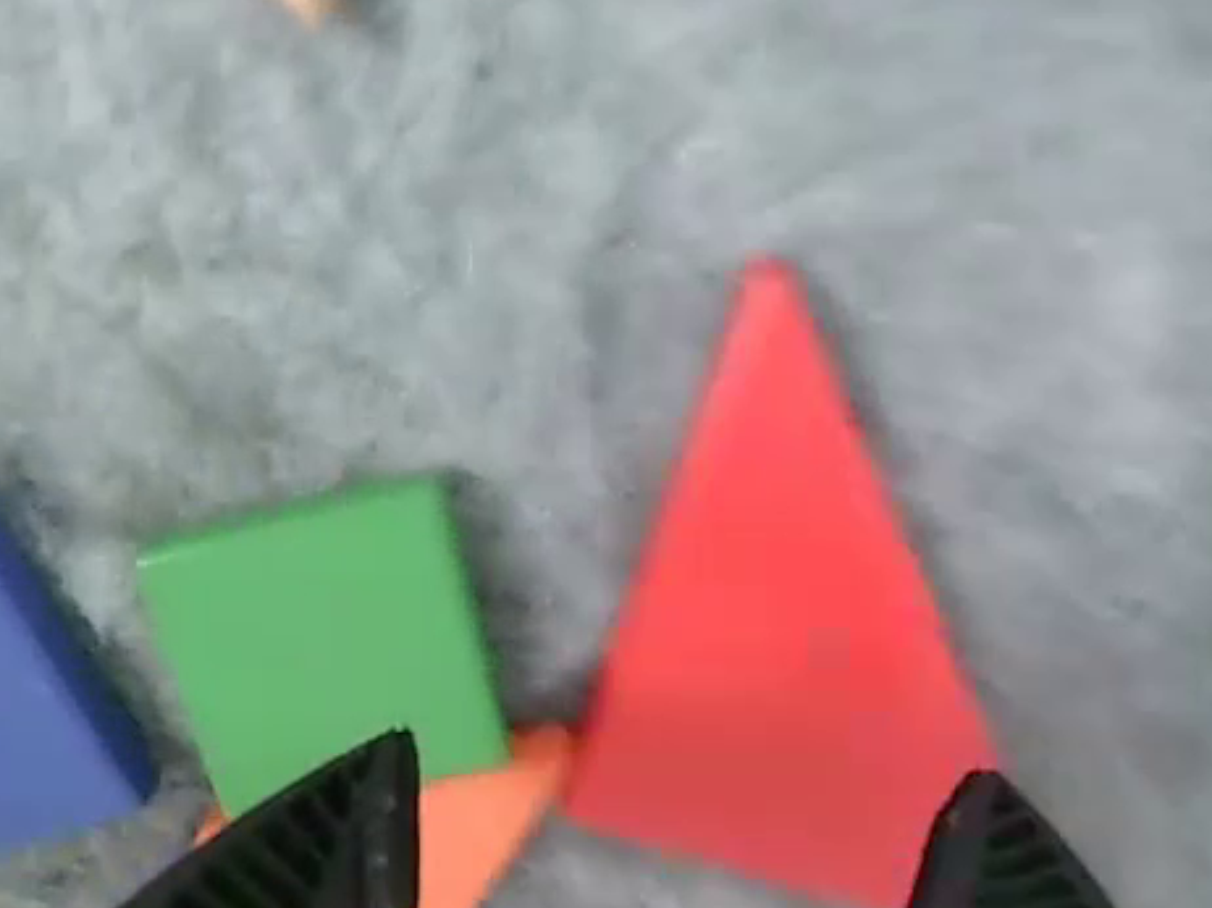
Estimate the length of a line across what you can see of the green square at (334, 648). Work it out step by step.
Physical span ≈ 3.8 cm
Edge pixels: (176, 690), (479, 611)
Span in the image = sqrt((479 - 176)^2 + (690 - 611)^2) = 313 px
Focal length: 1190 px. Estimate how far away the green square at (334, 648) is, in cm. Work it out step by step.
Distance = focal length * physical span / span in the image = 1190 * 3.8 / 313 = 14.4 cm
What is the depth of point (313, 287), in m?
0.13
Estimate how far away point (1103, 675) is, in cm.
14.9
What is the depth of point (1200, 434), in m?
0.13
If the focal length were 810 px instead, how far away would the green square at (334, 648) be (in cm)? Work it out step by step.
Distance = focal length * physical span / span in the image = 810 * 3.8 / 313 = 9.8 cm
